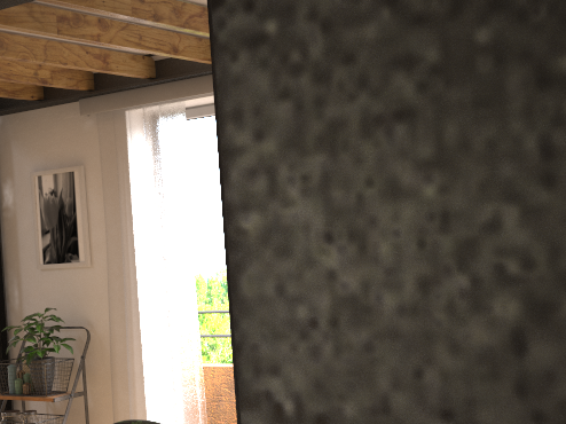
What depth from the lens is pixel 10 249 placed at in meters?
6.04

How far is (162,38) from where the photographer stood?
4.61 metres

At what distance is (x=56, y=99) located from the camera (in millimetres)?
5583

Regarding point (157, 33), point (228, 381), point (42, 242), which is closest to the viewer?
point (157, 33)

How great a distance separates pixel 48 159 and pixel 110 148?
51 cm

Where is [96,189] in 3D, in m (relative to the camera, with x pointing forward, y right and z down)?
(5.67, -1.05, -0.13)

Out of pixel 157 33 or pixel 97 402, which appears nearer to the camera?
pixel 157 33

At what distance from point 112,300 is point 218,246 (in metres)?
0.66

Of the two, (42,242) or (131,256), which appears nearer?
(131,256)

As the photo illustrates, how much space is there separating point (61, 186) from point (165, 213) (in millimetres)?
775

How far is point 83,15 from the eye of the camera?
13.7ft

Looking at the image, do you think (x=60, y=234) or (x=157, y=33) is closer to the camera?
(x=157, y=33)

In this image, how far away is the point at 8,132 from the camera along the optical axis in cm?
603

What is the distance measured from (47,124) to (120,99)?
656 millimetres

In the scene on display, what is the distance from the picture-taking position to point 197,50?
4841 millimetres

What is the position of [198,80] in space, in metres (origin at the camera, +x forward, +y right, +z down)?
(5.17, -0.43, -0.67)

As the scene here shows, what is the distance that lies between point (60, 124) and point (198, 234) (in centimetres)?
106

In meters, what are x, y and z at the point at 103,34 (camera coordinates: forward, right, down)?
(4.27, -0.76, -0.75)

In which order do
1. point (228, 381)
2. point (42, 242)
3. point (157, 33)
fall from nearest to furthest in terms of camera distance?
point (157, 33)
point (228, 381)
point (42, 242)

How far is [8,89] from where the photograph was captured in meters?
5.48

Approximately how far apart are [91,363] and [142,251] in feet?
2.59

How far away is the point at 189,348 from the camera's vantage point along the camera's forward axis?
5311 millimetres

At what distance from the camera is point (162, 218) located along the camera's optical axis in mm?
5383
